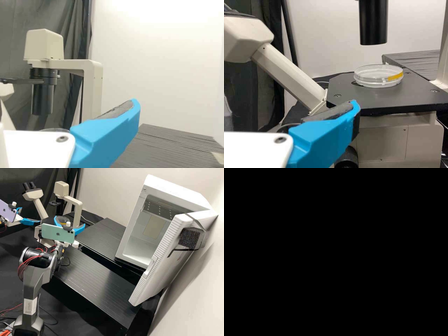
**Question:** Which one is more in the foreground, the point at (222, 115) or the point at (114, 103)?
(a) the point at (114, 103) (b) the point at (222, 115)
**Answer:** b

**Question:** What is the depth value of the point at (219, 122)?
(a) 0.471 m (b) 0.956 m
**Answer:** a

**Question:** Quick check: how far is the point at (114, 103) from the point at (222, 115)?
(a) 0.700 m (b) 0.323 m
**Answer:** a

